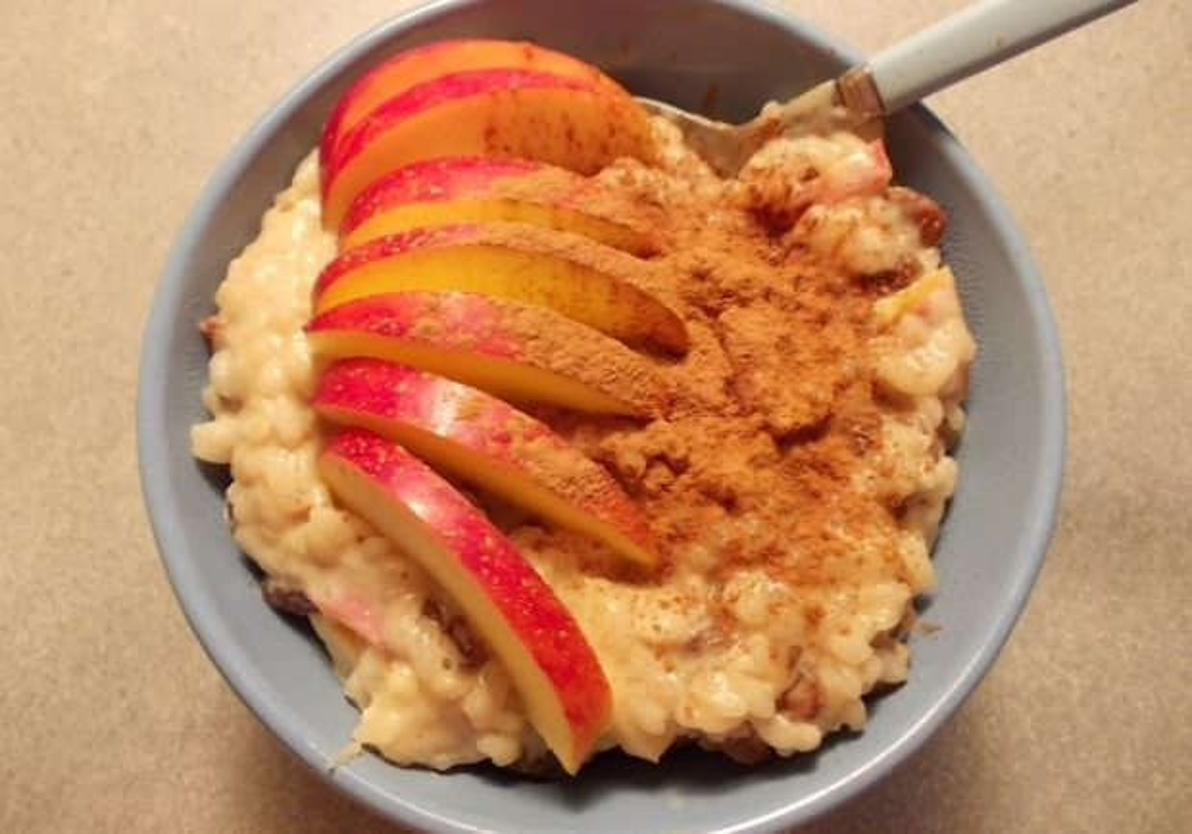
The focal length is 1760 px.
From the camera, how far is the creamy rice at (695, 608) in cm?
It's about 28.4 cm away.

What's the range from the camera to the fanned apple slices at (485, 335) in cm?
Estimated at 27.6 cm.

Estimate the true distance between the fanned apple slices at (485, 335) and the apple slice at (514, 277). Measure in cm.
It's about 1.3 cm.

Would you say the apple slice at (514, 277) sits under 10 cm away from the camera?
No.

